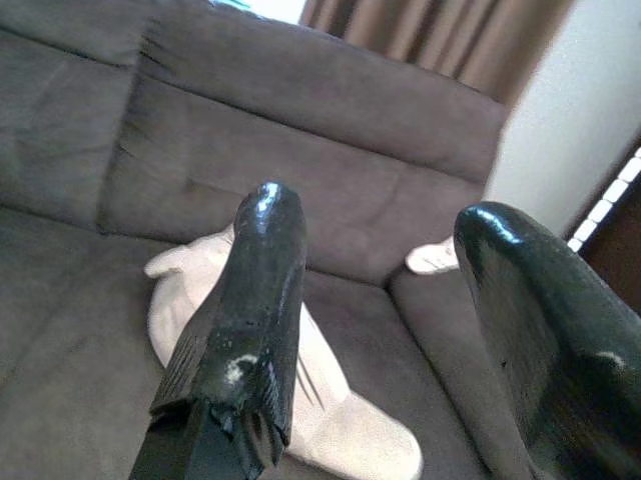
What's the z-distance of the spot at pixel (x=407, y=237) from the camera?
roughly 96.5cm
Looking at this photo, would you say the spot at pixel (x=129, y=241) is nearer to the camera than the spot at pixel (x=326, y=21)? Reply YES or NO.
YES
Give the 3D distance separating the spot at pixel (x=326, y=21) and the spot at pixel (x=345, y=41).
roughly 13.8cm
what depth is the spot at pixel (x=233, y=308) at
roughly 6.1cm
